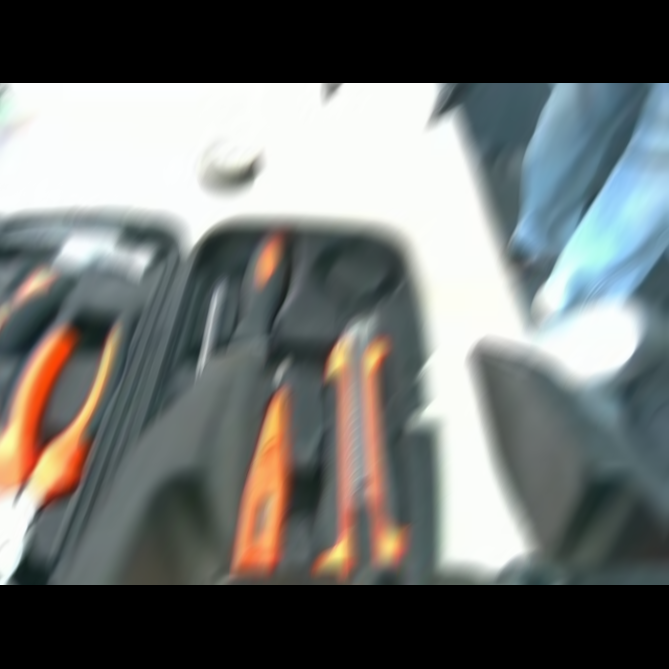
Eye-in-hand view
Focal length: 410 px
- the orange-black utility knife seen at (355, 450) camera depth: 0.193m.
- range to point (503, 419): 0.085m.
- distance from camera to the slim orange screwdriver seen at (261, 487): 0.184m.
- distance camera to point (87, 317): 0.239m.
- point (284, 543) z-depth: 0.174m.
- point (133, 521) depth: 0.061m.
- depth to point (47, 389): 0.209m.
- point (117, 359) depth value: 0.213m.
